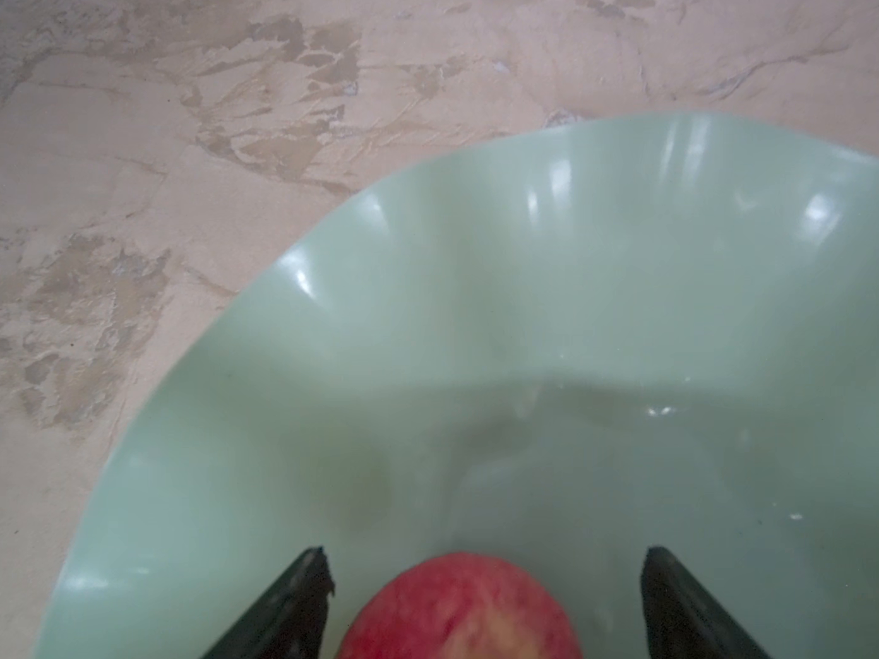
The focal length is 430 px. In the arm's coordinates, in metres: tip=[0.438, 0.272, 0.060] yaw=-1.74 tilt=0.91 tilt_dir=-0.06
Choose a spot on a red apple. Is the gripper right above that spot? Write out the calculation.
Red apple: pixel (456, 638)
Where the gripper would land: (480, 579)
Offset right in the image ≈ -0.004 m
Offset up in the image ≈ -0.009 m
Image right, in the arm's axes = (cos(yaw), sin(yaw)) = (cos(-1.74), sin(-1.74)) = (-0.168, -0.986)
Image up, in the arm's axes = (-sin(yaw), cos(yaw)) = (0.986, -0.168)
Move = offset right × image right + offset up × image up = -0.004 × (-0.168, -0.986) + (-0.009) × (0.986, -0.168) = (-0.008, 0.005) m
Goal = tip + move = (0.438, 0.272) + (-0.008, 0.005) = (0.430, 0.277) m
Distance to move = √((-0.008)² + 0.005²) = 0.009 m
Lined up (within 0.02 m)? 0.009 < 0.02, so yes
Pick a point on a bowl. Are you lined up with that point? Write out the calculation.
Bowl: pixel (607, 257)
Where the gripper would land: (480, 579)
Offset right in the image ≈ 0.035 m
Offset up in the image ≈ 0.069 m
Image right, in the arm's axes = (cos(yaw), sin(yaw)) = (cos(-1.74), sin(-1.74)) = (-0.168, -0.986)
Image up, in the arm's axes = (-sin(yaw), cos(yaw)) = (0.986, -0.168)
Move = offset right × image right + offset up × image up = 0.035 × (-0.168, -0.986) + 0.069 × (0.986, -0.168) = (0.062, -0.046) m
Goal = tip + move = (0.438, 0.272) + (0.062, -0.046) = (0.500, 0.226) m
Distance to move = √(0.062² + (-0.046)²) = 0.077 m
Lined up (within 0.02 m)? 0.077 ≥ 0.02, so no
